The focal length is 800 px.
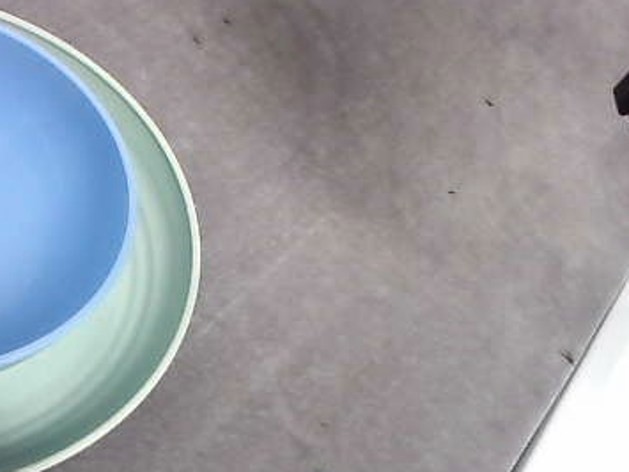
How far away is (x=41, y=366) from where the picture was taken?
0.903 feet

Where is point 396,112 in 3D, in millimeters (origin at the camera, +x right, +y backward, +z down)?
(45, -453, -67)

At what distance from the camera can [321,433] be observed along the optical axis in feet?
1.10

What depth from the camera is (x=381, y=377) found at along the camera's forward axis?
1.195ft

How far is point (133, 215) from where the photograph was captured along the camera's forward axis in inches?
11.17

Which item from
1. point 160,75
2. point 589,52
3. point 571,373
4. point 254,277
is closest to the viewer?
point 254,277

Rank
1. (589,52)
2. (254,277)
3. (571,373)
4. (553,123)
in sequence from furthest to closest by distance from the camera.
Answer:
(589,52), (553,123), (571,373), (254,277)

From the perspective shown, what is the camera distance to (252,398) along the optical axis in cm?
33.1

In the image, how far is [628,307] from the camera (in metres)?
0.46

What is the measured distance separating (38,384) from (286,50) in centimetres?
23.5

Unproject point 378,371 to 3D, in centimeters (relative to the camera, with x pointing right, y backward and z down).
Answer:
(2.9, -36.5, 6.2)

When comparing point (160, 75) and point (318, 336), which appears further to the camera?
point (160, 75)

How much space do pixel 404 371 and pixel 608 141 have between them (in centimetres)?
24.8

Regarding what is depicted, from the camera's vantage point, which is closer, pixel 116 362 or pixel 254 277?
pixel 116 362

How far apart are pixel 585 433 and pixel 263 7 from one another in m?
0.28

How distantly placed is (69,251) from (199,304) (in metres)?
0.07

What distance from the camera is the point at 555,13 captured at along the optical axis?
0.57 metres

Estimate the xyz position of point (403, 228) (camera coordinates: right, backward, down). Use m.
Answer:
(0.045, -0.414, -0.004)

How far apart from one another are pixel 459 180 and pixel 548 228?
61 mm

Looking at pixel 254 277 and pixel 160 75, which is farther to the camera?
pixel 160 75

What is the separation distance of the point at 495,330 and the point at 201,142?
17.4cm

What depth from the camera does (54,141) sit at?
296 millimetres

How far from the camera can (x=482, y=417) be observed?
378 millimetres
